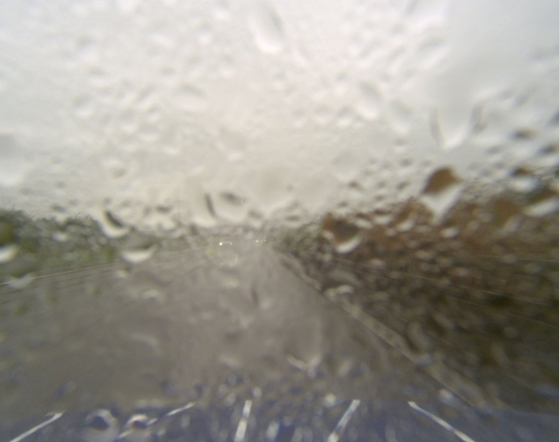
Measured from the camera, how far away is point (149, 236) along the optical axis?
180 ft

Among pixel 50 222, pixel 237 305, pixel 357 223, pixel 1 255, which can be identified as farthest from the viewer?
pixel 50 222

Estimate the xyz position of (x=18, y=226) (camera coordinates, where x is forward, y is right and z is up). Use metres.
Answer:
(24.81, -22.09, -0.41)

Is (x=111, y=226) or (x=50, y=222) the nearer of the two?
(x=50, y=222)

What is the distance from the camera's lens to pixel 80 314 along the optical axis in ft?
22.3

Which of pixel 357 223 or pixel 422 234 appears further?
pixel 357 223

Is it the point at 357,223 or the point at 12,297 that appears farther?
the point at 357,223

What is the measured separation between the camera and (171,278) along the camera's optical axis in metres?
13.3

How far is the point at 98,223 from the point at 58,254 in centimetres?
1191

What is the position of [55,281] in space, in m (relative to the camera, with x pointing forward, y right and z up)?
(13.06, -9.98, -2.69)

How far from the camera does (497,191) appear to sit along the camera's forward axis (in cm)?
612

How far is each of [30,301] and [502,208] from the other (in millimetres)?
11839

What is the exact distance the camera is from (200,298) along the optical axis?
27.8 ft

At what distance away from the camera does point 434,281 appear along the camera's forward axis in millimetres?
7071

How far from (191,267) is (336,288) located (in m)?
10.6

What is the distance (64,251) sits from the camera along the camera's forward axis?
28682 millimetres

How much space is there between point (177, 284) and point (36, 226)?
24.6 meters

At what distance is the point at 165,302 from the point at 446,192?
7.14 m

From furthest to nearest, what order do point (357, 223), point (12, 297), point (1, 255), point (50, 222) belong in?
point (50, 222)
point (1, 255)
point (357, 223)
point (12, 297)

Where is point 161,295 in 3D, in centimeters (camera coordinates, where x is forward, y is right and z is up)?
(920, -361, -226)

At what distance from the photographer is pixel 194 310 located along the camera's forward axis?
6979 mm

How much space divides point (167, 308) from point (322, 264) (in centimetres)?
732

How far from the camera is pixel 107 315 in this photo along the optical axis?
681cm
